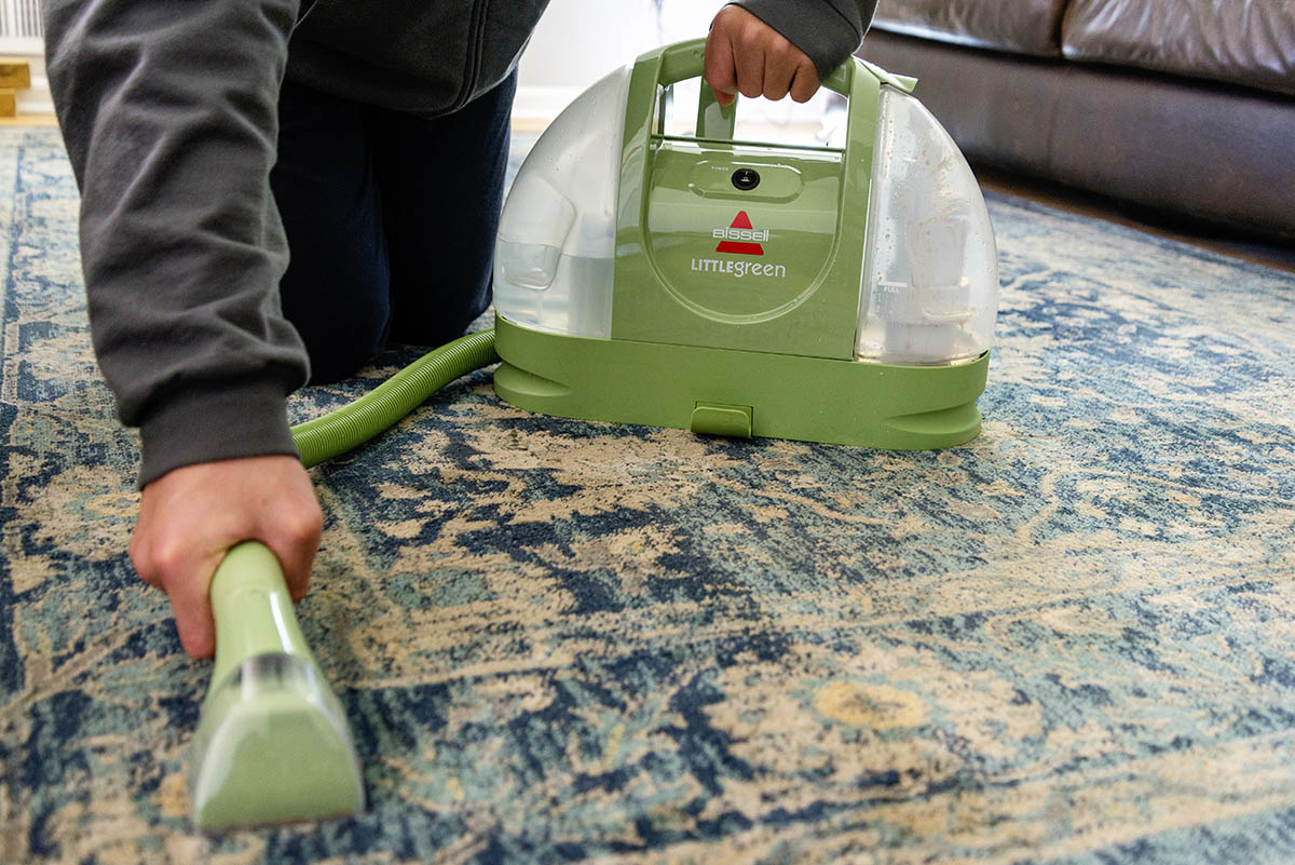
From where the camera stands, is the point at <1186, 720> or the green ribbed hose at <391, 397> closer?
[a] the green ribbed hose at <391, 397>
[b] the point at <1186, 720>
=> b
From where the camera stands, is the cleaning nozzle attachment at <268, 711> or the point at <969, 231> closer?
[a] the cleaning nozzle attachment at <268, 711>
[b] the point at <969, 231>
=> a
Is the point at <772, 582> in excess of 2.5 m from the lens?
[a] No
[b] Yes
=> a
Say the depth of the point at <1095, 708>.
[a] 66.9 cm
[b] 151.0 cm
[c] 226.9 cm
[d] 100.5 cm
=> d
